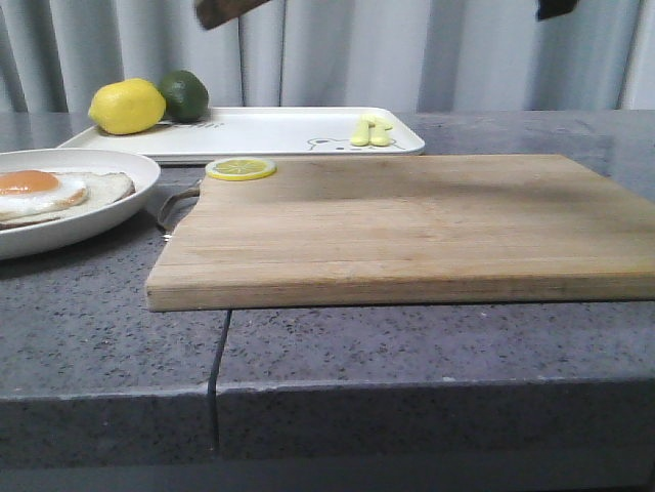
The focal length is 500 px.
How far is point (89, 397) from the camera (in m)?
0.20
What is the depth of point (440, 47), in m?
0.81
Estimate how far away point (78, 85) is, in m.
0.78
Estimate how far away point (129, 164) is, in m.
0.43
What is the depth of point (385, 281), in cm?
25.5
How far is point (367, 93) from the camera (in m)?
0.83
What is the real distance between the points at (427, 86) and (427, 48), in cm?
5.8
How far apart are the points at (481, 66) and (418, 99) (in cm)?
12.8
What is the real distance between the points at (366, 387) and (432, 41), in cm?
71.4
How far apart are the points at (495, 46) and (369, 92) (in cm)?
21.4
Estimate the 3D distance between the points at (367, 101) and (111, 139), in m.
0.42
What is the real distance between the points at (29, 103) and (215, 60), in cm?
29.9
